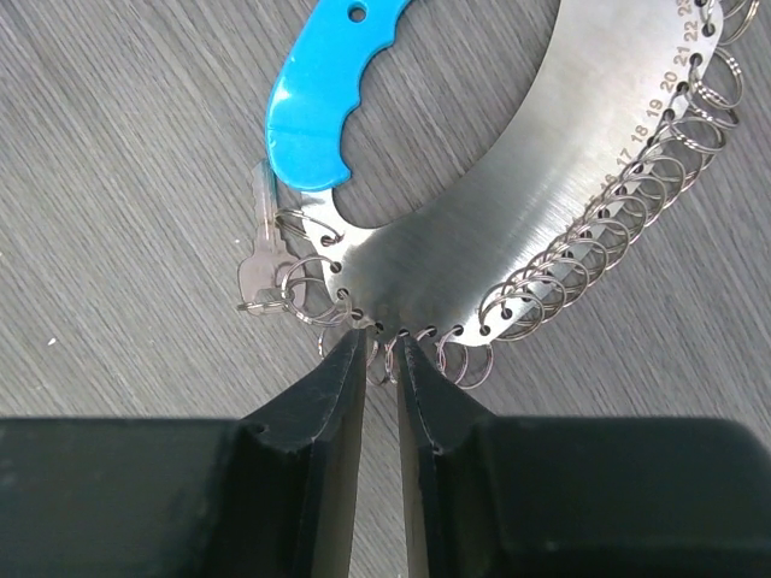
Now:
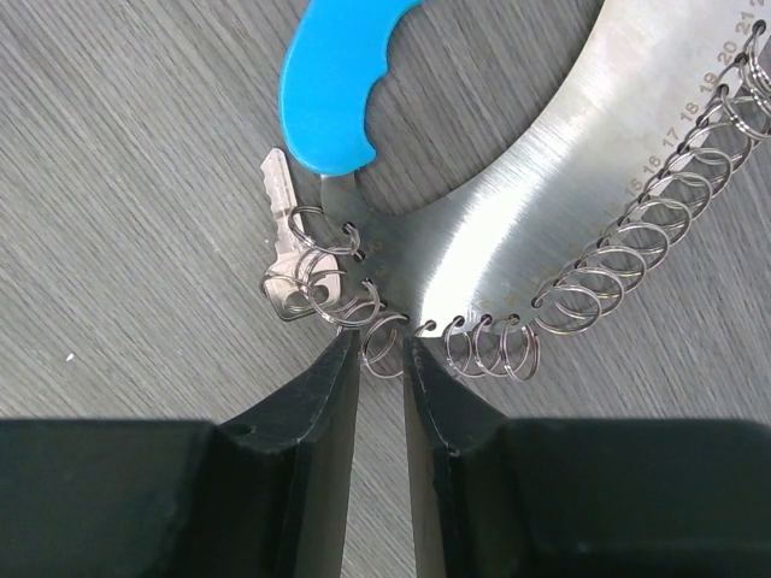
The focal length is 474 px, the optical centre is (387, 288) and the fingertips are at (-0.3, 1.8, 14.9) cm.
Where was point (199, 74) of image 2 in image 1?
[188, 92]
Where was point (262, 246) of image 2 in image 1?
[232, 245]
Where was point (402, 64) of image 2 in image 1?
[365, 89]
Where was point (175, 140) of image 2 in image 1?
[163, 148]
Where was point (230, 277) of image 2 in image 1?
[202, 272]
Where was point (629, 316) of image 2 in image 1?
[586, 330]
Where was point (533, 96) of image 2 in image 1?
[483, 119]
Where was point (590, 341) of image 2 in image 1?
[548, 355]
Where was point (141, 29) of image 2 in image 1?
[143, 55]
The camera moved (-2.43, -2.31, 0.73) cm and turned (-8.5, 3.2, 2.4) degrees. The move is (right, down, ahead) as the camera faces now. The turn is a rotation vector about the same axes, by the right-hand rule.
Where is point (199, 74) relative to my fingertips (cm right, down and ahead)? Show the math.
Match in image 1: (188, 92)
Lens distortion: small
Corrected for the turn = (188, 92) rotated by (8.5, -3.2, -2.4) degrees = (128, 7)
Shift in x = 128 - 199 = -71 px
Pixels from centre = 128 - 387 = -259 px
Depth = (focal length * move right - pixels from centre * move ahead) / shift = (474 * (-2.43) - (-259) * 0.73) / (-71) = (-1151.82 - (-189.07)) / (-71) = -962.75 / (-71) = 13.6 cm
Right of the camera = (x - centre x) * depth / focal length = (199 - 387) * 13.6 / 474 = -5.4 cm
Down from the camera = (y - centre y) * depth / focal length = (74 - 288) * 13.6 / 474 = -6.1 cm
From the fingertips = (right, down, depth) - fingertips = (-5.4, -6.1, 13.6) - (-0.3, 1.8, 14.9) = (-5.1, -7.9, -1.3) cm
Is that point where the fingertips would close? no
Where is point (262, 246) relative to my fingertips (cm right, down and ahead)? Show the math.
Match in image 1: (232, 245)
Lens distortion: small
Corrected for the turn = (232, 245) rotated by (8.5, -3.2, -2.4) degrees = (195, 178)
Shift in y = 178 - 246 = -68 px
Pixels from centre = 178 - 288 = -110 px
Depth = (focal length * move down - pixels from centre * move ahead) / shift = (474 * (-2.31) - (-110) * 0.73) / (-68) = (-1094.94 - (-80.3)) / (-68) = -1014.64 / (-68) = 14.9 cm
Right of the camera = (x - centre x) * depth / focal length = (262 - 387) * 14.9 / 474 = -3.9 cm
Down from the camera = (y - centre y) * depth / focal length = (246 - 288) * 14.9 / 474 = -1.3 cm
From the fingertips = (right, down, depth) - fingertips = (-3.9, -1.3, 14.9) - (-0.3, 1.8, 14.9) = (-3.6, -3.1, 0.0) cm
Is that point where the fingertips would close? no
